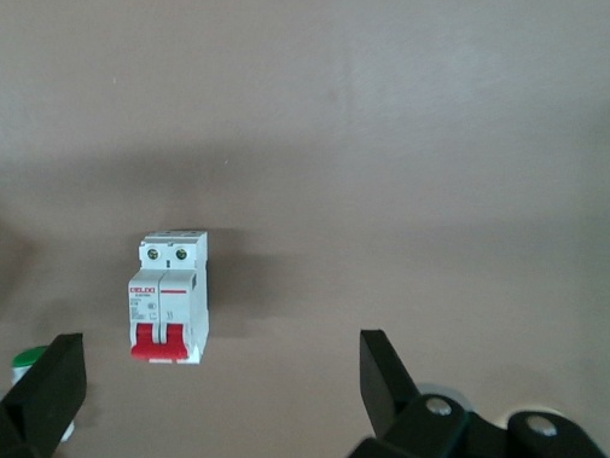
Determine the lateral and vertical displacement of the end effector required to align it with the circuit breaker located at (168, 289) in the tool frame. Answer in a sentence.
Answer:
It's 3.8 centimetres to the left and 2.3 centimetres down.
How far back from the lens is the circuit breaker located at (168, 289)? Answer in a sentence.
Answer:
I'd estimate 27.3 centimetres.
